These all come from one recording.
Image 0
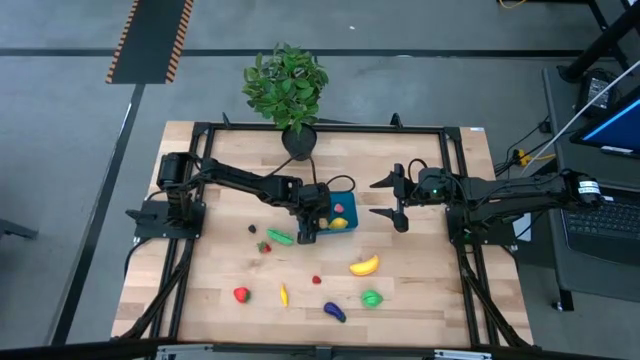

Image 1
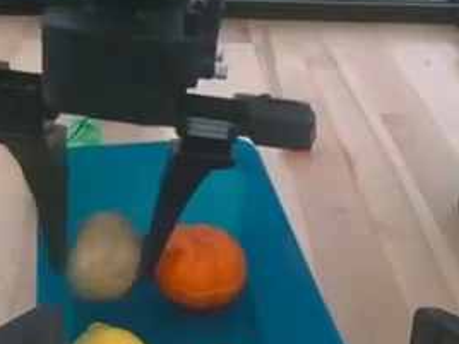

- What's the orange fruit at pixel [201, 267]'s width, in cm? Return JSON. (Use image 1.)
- {"result_cm": 4.9}
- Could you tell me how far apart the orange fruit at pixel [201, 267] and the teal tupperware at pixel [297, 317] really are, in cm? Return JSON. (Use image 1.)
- {"result_cm": 5.8}
